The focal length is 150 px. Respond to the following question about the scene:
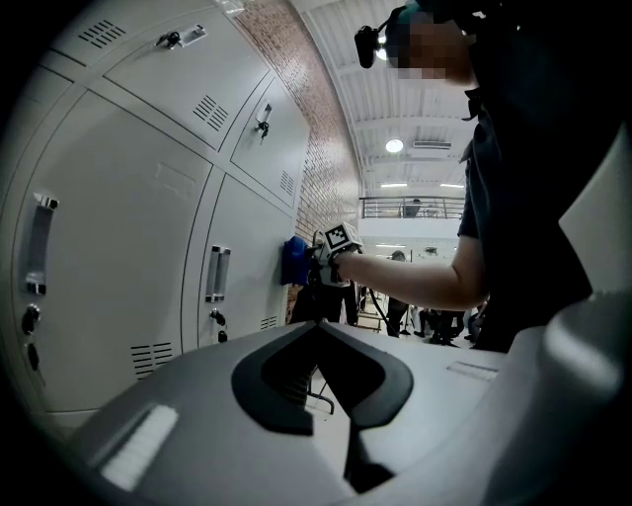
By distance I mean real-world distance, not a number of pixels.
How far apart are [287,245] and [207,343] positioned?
31.2cm

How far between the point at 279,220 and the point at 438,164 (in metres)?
5.677

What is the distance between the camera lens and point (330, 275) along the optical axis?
1.263 ft

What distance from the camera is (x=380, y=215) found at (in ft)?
15.148

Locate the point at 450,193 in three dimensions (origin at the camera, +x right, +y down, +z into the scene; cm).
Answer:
(463.8, -200.4, 391.5)

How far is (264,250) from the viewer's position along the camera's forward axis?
1.217 ft

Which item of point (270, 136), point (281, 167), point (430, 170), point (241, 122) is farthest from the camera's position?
point (430, 170)

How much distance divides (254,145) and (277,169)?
0.105 metres

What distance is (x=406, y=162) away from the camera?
3900 millimetres

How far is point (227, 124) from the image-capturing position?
0.230m

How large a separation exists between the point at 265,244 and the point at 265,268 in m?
0.062

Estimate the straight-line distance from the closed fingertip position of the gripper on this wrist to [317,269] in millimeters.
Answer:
324

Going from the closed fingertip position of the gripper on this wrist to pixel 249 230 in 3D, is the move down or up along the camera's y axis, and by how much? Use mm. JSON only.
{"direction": "up", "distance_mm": 100}

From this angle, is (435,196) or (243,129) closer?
(243,129)

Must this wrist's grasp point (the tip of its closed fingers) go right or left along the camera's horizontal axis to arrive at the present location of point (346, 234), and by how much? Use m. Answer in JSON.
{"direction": "right", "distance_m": 0.067}

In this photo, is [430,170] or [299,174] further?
[430,170]

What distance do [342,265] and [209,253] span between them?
292 millimetres

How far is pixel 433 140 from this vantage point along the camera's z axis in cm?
299.1

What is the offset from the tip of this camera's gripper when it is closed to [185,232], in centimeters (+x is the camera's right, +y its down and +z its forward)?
(-21.6, -8.3, 8.1)

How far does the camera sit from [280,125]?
39.7cm

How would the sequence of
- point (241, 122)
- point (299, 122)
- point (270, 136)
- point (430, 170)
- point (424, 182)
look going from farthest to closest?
point (424, 182) > point (430, 170) > point (299, 122) > point (270, 136) > point (241, 122)

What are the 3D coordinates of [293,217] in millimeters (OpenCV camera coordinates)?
(-77, -114, 499)

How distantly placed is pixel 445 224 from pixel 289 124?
5.299m

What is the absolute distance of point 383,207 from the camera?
4.598 metres

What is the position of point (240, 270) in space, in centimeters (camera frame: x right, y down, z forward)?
(-16.4, 4.1, 30.0)

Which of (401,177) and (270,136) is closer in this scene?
(270,136)

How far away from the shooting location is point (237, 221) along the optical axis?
0.951ft
